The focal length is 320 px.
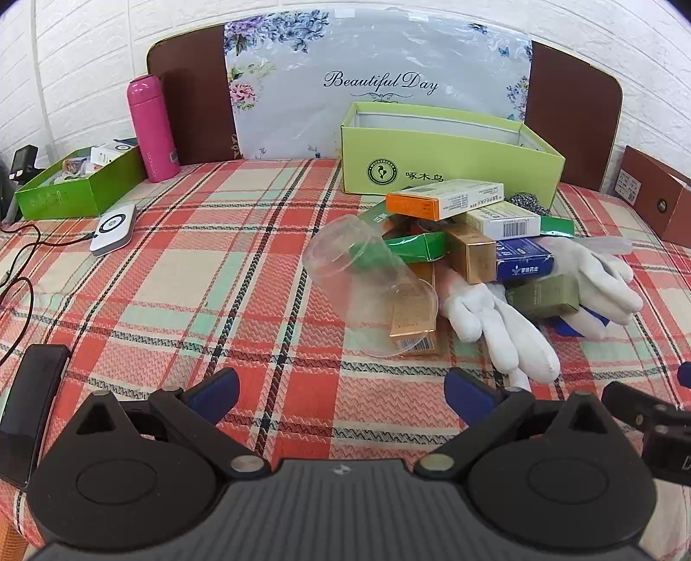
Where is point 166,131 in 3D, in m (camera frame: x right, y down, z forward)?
(-0.302, -0.279, 0.445)

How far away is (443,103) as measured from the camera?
422mm

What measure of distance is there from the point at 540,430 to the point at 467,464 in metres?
0.041

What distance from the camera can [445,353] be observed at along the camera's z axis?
221mm

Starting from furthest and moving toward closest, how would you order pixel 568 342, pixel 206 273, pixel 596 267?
pixel 206 273
pixel 568 342
pixel 596 267

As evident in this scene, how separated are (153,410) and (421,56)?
1.703 ft

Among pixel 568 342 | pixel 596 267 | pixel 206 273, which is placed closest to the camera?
pixel 596 267

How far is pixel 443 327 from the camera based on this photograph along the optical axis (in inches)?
9.44

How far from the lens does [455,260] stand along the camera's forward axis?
235 millimetres

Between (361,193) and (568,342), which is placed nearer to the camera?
(568,342)

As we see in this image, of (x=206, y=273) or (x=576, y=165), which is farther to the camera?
(x=576, y=165)

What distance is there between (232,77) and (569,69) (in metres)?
0.561

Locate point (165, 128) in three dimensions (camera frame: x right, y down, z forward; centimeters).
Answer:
(-30.3, -28.3, 44.0)

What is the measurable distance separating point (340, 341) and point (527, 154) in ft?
1.012

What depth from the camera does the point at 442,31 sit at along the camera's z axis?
341 mm

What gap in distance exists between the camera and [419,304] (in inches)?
8.40

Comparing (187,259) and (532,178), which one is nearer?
(187,259)

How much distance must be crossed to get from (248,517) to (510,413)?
72 millimetres

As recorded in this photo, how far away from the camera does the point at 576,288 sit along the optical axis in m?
0.189

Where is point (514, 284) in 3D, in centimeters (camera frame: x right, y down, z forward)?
(14.4, -0.7, 23.8)

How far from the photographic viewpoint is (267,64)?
1.310 feet

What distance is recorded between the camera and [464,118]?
426 mm

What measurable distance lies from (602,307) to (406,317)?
14.4 centimetres
